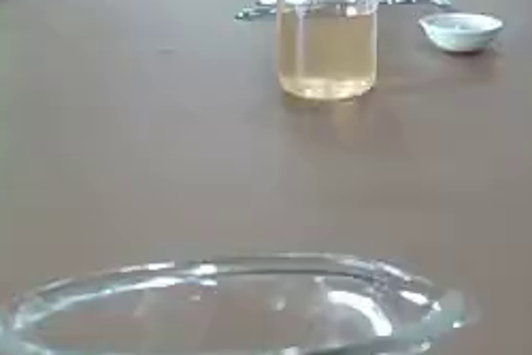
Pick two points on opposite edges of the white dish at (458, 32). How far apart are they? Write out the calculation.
Actual size ≈ 5.5 cm
Edges: (428, 34), (496, 34)
Apparent size = 496 - 428 = 68 px
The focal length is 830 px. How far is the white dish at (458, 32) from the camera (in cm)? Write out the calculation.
Depth = focal length * actual size / apparent size = 830 * 5.5 / 68 = 67.1 cm
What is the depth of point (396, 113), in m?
0.53
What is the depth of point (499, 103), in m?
0.56
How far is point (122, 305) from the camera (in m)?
0.13
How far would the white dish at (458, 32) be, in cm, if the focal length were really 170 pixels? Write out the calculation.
Depth = focal length * actual size / apparent size = 170 * 5.5 / 68 = 13.8 cm
